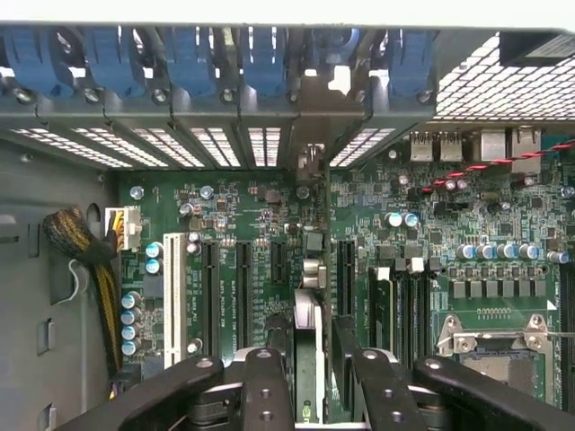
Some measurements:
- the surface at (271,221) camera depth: 215 millimetres
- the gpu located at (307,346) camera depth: 149 millimetres
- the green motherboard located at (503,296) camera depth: 215 millimetres
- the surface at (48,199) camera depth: 155 millimetres
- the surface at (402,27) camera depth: 70 millimetres
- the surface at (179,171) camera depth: 214 millimetres
